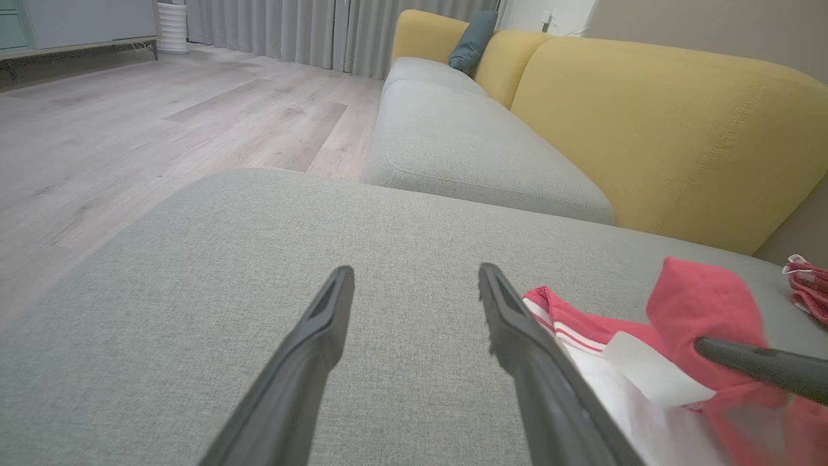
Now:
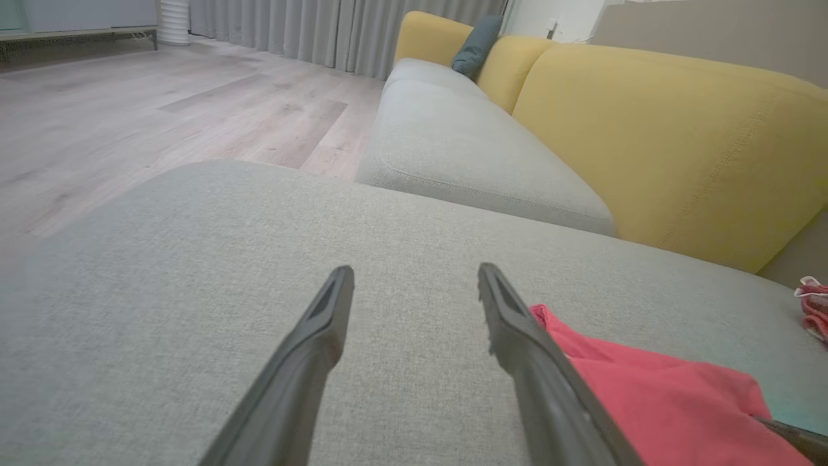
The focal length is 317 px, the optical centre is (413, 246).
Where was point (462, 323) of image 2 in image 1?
[476, 305]
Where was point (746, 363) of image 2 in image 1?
hidden
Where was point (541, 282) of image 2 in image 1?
[545, 268]
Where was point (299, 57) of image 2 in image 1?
[296, 60]
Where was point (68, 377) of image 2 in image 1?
[153, 359]
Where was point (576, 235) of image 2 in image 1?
[576, 225]
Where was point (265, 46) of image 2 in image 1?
[263, 51]
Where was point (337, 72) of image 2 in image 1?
[335, 73]
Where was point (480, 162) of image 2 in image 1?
[483, 159]
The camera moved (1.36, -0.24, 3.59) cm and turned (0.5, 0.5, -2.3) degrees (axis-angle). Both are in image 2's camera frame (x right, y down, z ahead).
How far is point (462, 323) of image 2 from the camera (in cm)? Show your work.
In image 1: (476, 305)
Lens distortion: small
Without the rotation = (476, 305) rotated by (-0.5, -0.5, 2.3) degrees = (471, 310)
Disparity in y = 310 - 323 = -13 px
Pixels from centre = 310 - 246 = 64 px
Depth = (focal length * move down - pixels from centre * move ahead) / disparity = (317 * (-0.24) - 64 * 3.59) / (-13) = (-76.08 - 229.76) / (-13) = -305.84 / (-13) = 23.5 cm
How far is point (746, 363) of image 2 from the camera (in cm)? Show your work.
In image 1: hidden, so can't triangulate
Depth ~ 28.0 cm
